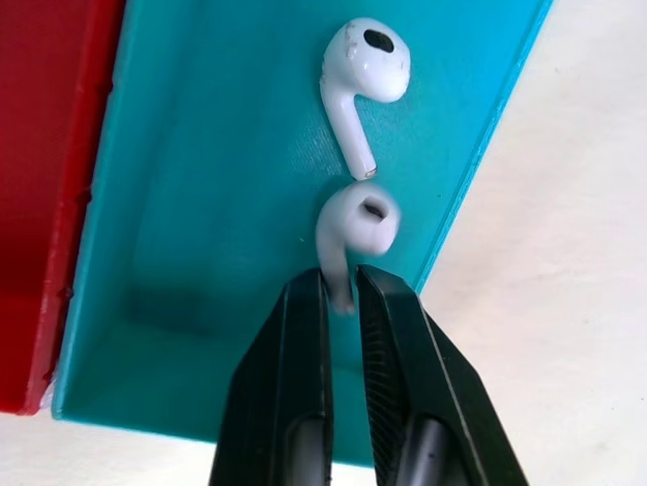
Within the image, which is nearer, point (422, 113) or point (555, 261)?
point (422, 113)

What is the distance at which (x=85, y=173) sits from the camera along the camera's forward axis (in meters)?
0.073

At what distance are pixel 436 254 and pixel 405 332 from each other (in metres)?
0.056

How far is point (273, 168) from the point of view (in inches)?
4.07

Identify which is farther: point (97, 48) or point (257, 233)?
point (257, 233)

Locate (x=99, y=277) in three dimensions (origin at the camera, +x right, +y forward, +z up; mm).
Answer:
(-47, 84, -7)

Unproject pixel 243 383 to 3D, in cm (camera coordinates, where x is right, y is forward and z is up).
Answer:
(-1.2, 6.3, -2.2)

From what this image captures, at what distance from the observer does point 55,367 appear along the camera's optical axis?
88 mm

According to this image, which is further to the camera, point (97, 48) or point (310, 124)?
point (310, 124)

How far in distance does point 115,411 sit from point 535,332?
0.491 feet

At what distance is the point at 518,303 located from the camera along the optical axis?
154 millimetres

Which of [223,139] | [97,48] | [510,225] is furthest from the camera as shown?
[510,225]

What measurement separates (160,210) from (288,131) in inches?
1.51

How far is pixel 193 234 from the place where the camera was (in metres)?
0.107

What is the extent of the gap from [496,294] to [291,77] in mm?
105

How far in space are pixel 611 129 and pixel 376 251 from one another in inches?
3.80

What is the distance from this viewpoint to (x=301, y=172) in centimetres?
10.4

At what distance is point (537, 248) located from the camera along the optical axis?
0.480 feet

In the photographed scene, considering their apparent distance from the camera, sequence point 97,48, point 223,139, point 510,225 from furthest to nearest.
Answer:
point 510,225 → point 223,139 → point 97,48

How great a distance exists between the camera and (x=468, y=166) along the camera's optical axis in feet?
0.373

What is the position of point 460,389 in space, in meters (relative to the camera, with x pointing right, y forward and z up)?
(0.021, 0.063, -0.022)

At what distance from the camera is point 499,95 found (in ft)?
0.356

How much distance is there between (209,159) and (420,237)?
62mm
